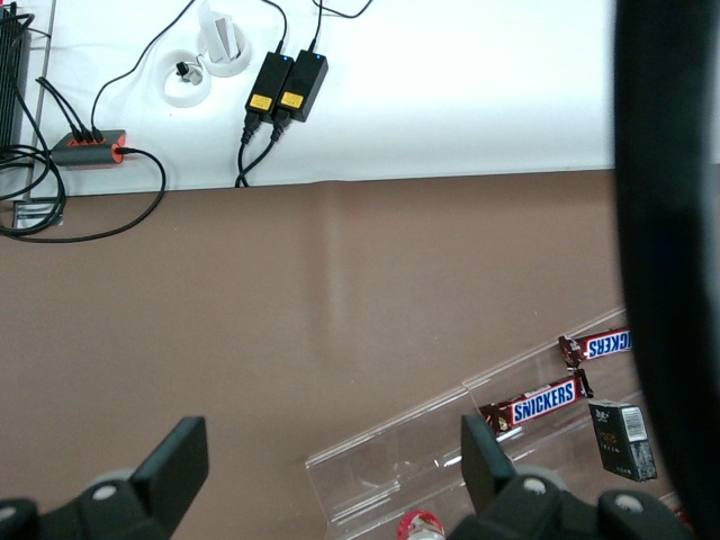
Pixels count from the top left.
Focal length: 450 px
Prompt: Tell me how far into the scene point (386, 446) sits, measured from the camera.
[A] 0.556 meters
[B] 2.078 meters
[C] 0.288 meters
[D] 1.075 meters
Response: [A]

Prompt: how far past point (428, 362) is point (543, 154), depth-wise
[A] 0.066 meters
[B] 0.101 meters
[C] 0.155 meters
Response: [B]

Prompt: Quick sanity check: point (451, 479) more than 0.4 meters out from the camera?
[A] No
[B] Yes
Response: [B]

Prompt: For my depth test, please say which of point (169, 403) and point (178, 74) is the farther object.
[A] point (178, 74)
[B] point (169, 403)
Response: [A]

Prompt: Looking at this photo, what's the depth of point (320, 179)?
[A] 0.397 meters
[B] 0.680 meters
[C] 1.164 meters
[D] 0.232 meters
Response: [B]

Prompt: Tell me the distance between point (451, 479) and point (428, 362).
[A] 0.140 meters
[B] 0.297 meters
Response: [A]

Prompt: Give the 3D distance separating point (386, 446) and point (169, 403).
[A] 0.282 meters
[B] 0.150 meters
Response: [A]

